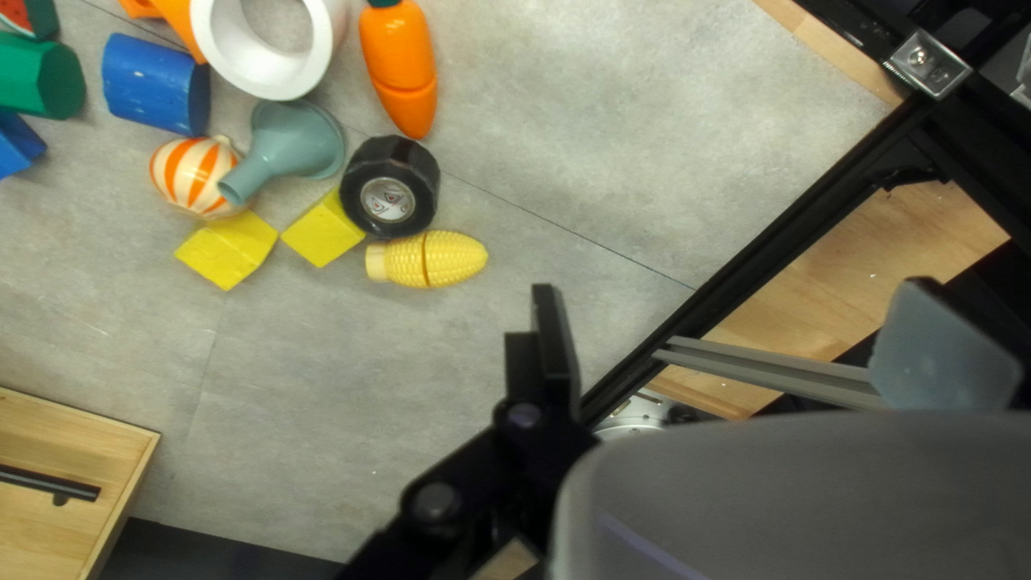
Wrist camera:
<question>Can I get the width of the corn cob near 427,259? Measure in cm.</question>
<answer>about 3.5 centimeters</answer>
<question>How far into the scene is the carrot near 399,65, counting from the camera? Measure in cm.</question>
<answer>about 27.9 centimeters</answer>
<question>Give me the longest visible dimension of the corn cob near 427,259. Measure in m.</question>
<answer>about 0.079 meters</answer>
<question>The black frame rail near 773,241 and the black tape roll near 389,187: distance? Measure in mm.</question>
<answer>about 241 millimeters</answer>
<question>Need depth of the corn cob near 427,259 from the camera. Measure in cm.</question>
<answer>about 36.2 centimeters</answer>
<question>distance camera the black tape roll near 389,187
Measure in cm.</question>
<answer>about 32.9 centimeters</answer>
